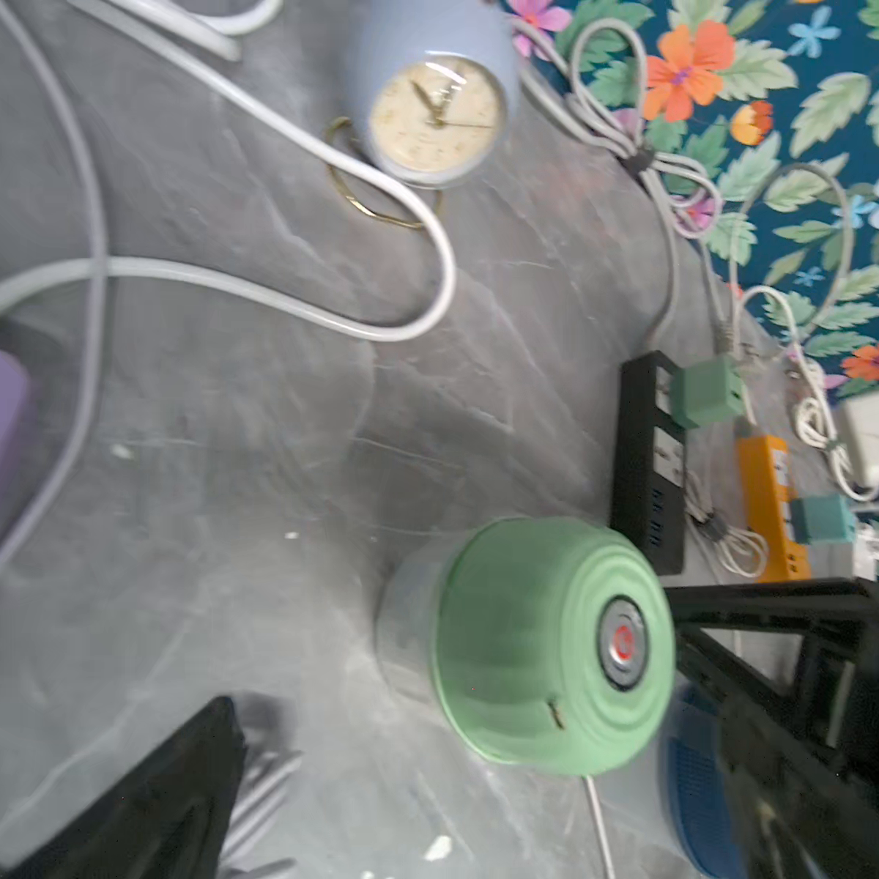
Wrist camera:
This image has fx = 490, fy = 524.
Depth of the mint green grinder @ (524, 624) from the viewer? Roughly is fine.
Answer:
The image puts the mint green grinder @ (524, 624) at a depth of 14 cm.
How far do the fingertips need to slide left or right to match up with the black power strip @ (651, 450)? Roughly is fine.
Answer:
Compared with the fingertips, the black power strip @ (651, 450) sits off to the side by 12 cm right.
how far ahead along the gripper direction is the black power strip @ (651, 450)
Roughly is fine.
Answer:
To be level with the black power strip @ (651, 450), the gripper must still advance 25 cm.
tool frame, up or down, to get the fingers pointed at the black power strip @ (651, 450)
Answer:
To aim directly at the black power strip @ (651, 450), the end effector must shift, in its own frame, down.
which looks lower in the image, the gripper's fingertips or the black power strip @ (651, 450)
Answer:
The gripper's fingertips are lower in the image.
